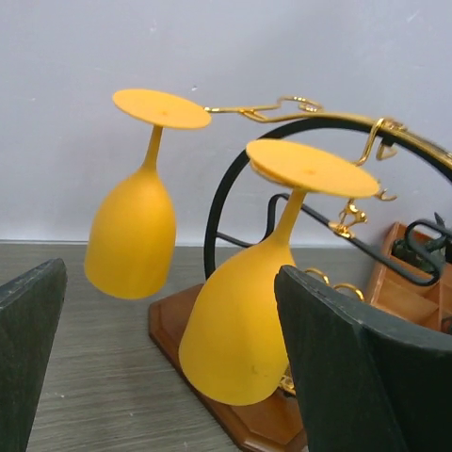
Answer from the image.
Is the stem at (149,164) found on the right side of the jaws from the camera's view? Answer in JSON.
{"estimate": false}
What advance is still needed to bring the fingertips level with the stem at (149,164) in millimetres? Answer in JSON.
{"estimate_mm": 149}
